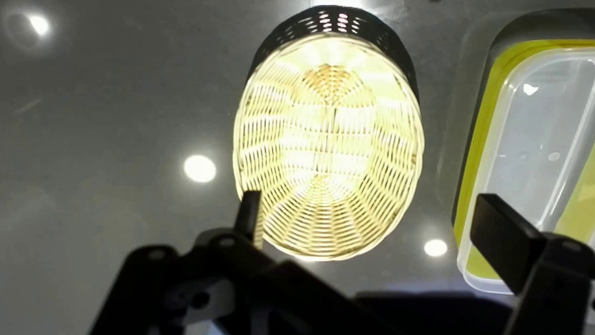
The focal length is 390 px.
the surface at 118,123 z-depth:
41 centimetres
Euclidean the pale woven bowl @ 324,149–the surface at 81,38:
25 centimetres
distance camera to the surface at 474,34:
33 centimetres
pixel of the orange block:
orange block not found
